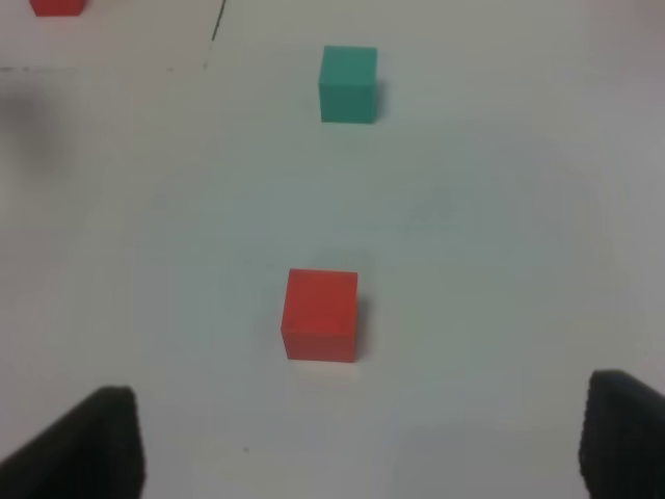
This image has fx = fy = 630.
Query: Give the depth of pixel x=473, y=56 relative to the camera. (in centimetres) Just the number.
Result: 53.5
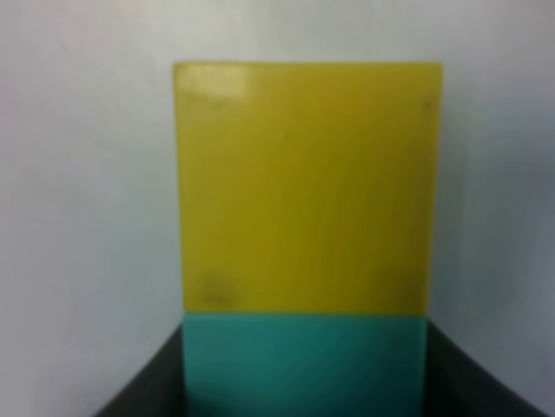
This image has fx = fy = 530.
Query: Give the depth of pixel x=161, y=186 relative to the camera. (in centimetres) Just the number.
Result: 12.0
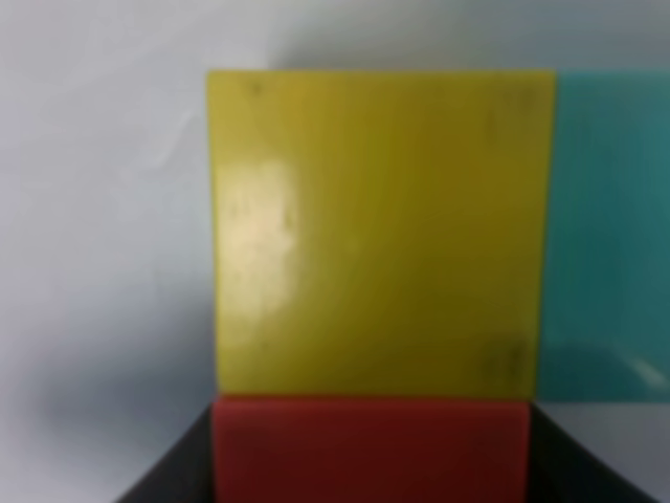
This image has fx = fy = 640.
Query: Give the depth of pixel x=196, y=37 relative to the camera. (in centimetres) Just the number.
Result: 10.9
